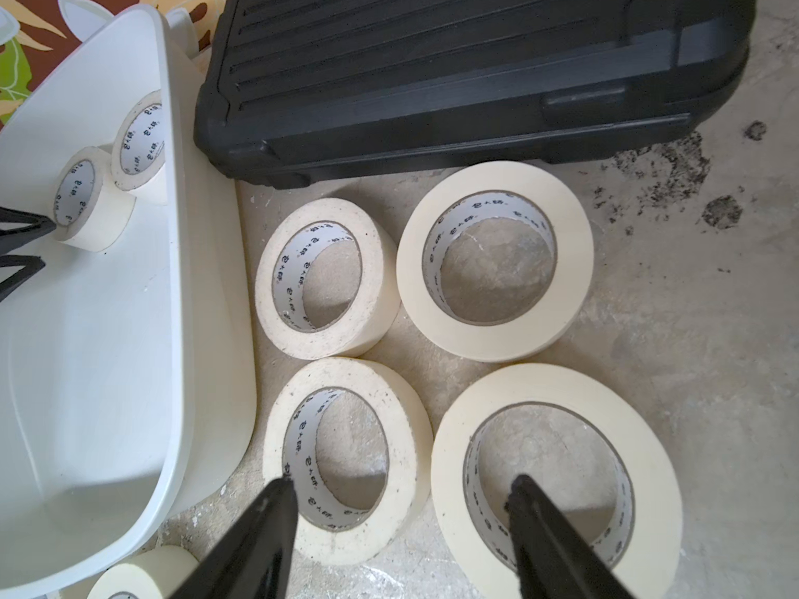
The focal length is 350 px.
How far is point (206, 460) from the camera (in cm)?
23.5
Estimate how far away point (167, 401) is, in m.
0.341
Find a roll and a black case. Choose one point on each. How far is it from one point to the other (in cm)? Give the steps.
Roll: pixel (342, 535), depth ≈ 21.5 cm
Black case: pixel (363, 78), depth ≈ 22.8 cm
Gap in the image plane ≈ 26.8 cm
Depth gap = 22.8 - 21.5 = 1.3 cm
Straight-line distance = √(gap in the image plane² + depth gap²) = √(26.8² + 1.3²) = 26.8 cm
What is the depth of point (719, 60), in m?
0.158
